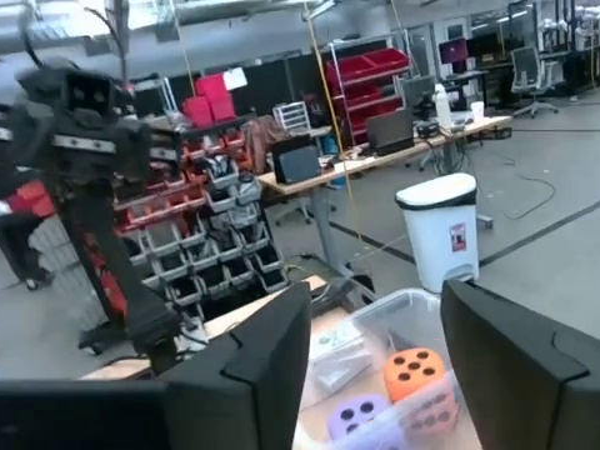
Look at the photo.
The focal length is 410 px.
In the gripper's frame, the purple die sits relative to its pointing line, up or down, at 13.4 inches down.
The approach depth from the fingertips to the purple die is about 11.6 inches.
